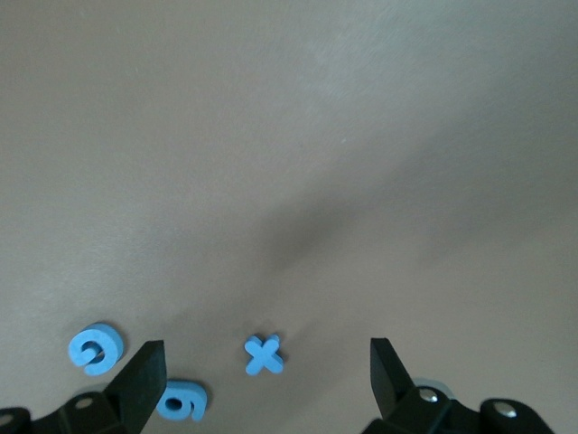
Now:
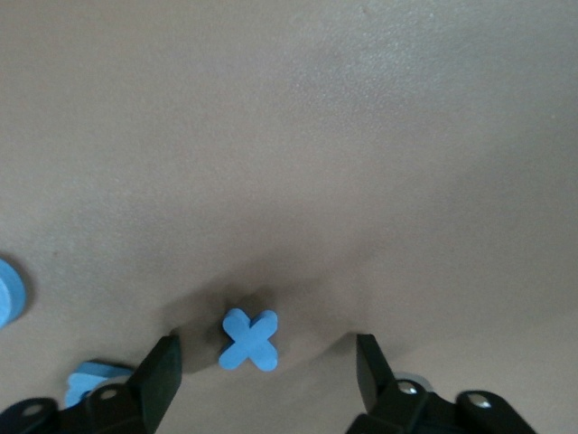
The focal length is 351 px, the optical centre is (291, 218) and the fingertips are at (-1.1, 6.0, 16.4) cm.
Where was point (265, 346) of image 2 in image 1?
[273, 357]
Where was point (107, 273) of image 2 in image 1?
[170, 325]
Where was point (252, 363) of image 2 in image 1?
[267, 369]
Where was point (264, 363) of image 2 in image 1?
[275, 368]
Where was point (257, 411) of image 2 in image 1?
[275, 400]
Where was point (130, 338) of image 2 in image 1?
[190, 363]
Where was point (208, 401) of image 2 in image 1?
[242, 397]
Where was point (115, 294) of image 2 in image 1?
[177, 337]
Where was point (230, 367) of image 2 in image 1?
[253, 373]
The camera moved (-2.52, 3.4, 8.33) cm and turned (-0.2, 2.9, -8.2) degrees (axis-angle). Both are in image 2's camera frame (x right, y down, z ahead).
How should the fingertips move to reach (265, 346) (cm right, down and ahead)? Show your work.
Same point in image 1: (273, 357)
Lens distortion: small
With the camera's turn undone = (273, 357) rotated by (0.2, -2.9, 8.2) degrees = (236, 351)
Disparity in x = 236 − 265 = -29 px
Pixels from centre = 236 − 291 = -55 px
Depth = (focal length × move right − pixels from centre × move ahead) ÷ disparity = (351 × (-2.52) − (-55) × 8.33) ÷ (-29) = (-884.52 − (-458.15)) ÷ (-29) = -426.37 ÷ (-29) = 14.7 cm
Right of the camera = (x − centre x) × depth ÷ focal length = (265 − 291) × 14.7 ÷ 351 = -1.1 cm
Down from the camera = (y − centre y) × depth ÷ focal length = (346 − 218) × 14.7 ÷ 351 = 5.4 cm
From the fingertips = (right, down, depth) − fingertips = (-1.1, 5.4, 14.7) − (-1.1, 6.0, 16.4) = (0.0, -0.6, -1.7) cm
Is that point where the fingertips would close? yes
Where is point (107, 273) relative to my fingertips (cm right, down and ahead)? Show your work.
Same point in image 1: (170, 325)
Lens distortion: small
With the camera's turn undone = (170, 325) rotated by (0.2, -2.9, 8.2) degrees = (136, 306)
Disparity in y = 306 − 273 = 33 px
Pixels from centre = 306 − 218 = 88 px
Depth = (focal length × move down − pixels from centre × move ahead) ÷ disparity = (351 × 3.4 − 88 × 8.33) ÷ 33 = (1193.4 − 733.04) ÷ 33 = 460.36 ÷ 33 = 14.0 cm
Right of the camera = (x − centre x) × depth ÷ focal length = (107 − 291) × 14.0 ÷ 351 = -7.3 cm
Down from the camera = (y − centre y) × depth ÷ focal length = (273 − 218) × 14.0 ÷ 351 = 2.2 cm
From the fingertips = (right, down, depth) − fingertips = (-7.3, 2.2, 14.0) − (-1.1, 6.0, 16.4) = (-6.2, -3.8, -2.4) cm
Is that point where the fingertips would close? no
